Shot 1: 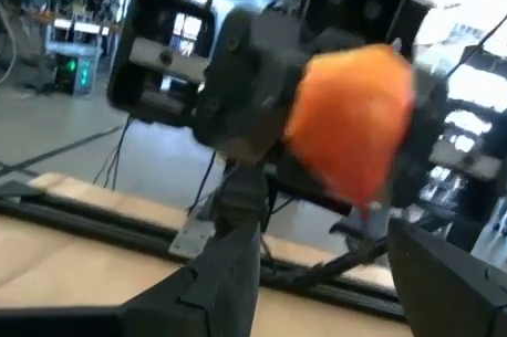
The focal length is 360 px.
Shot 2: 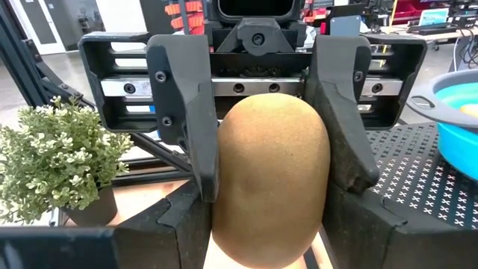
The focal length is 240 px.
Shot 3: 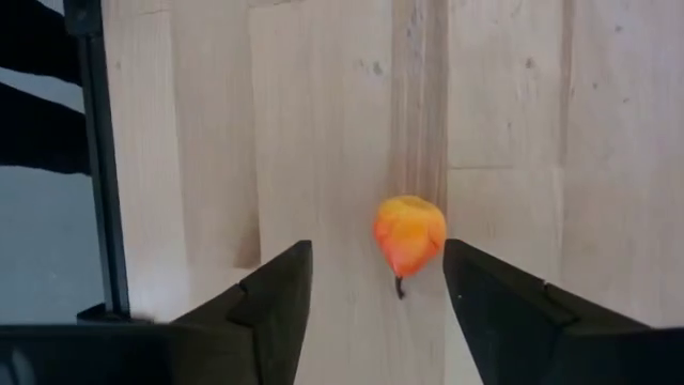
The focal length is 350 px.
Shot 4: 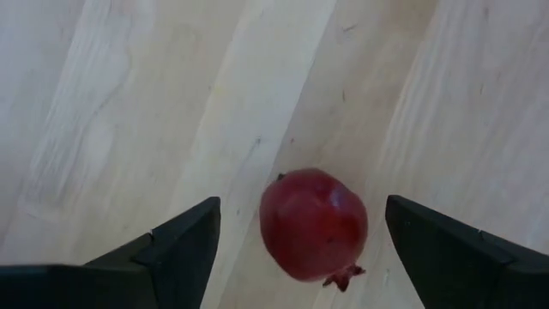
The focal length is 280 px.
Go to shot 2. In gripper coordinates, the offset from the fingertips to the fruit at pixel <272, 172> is 0.1cm right, 1.6cm up and 2.4cm back.
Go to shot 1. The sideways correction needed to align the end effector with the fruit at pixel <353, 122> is 0.4cm right.
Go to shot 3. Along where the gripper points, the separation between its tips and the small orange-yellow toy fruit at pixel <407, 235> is 3.1cm.
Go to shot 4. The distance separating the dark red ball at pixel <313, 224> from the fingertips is 0.9cm.
